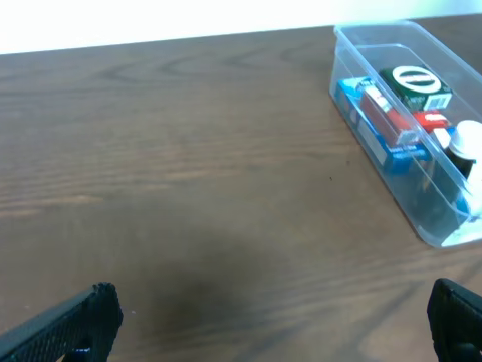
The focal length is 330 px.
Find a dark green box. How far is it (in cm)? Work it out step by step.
Location: (423, 94)
Opposite edges: (397, 66), (439, 108)
Apparent size = √((439 − 397)² + (108 − 66)²) = 59 px
Physical size ≈ 7.0 cm
Distance from the camera = focal length × physical size ÷ apparent size = 330 × 7.0 ÷ 59 = 39.2 cm
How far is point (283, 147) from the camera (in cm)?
42.7
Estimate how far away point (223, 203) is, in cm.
36.2
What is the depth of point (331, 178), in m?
0.40
